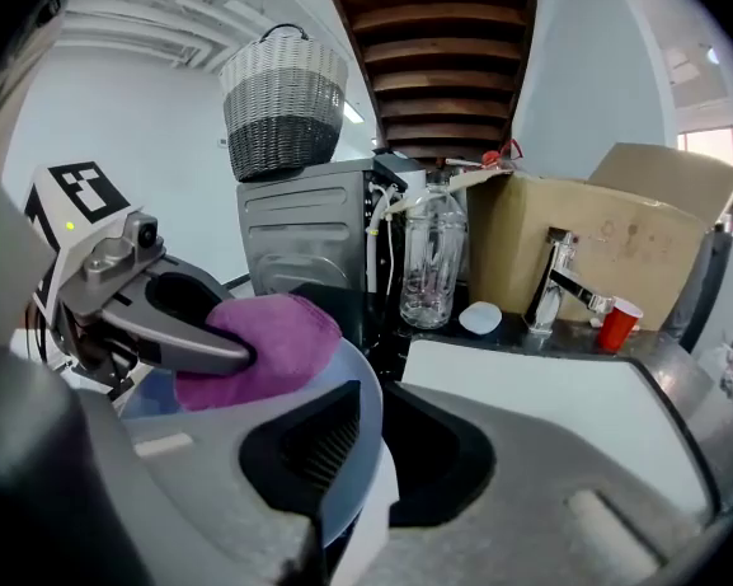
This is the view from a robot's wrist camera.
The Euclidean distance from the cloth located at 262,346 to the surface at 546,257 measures 0.405 meters.
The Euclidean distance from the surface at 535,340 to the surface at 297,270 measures 0.638 meters.
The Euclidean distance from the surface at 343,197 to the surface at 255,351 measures 0.451 meters.
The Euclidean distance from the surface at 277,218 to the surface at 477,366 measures 0.643 meters.
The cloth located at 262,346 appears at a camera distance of 0.120 meters.
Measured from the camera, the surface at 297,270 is 0.614 meters away.
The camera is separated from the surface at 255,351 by 0.120 meters.
